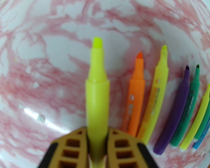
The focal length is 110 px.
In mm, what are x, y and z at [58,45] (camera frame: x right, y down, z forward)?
(-40, -34, 101)

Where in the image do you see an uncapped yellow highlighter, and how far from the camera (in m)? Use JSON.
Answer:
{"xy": [96, 85], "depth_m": 0.069}

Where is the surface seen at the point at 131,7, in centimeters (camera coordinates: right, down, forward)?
(3.9, -8.5, 10.4)

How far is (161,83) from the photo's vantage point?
3.67 inches

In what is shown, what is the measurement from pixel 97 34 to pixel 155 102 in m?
0.087

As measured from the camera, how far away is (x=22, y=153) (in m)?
0.100

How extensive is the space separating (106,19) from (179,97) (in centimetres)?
12.2

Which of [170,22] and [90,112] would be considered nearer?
[90,112]

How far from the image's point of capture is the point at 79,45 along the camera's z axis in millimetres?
102

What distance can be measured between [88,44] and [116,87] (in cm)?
5.0

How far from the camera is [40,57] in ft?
0.331

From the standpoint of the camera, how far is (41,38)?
0.330 feet

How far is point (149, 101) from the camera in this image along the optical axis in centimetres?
9.9

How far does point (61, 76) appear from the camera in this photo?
102 mm

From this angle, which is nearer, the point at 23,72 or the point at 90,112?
the point at 90,112

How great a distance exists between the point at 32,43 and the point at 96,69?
8.5 centimetres

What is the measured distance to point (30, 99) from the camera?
0.330 feet
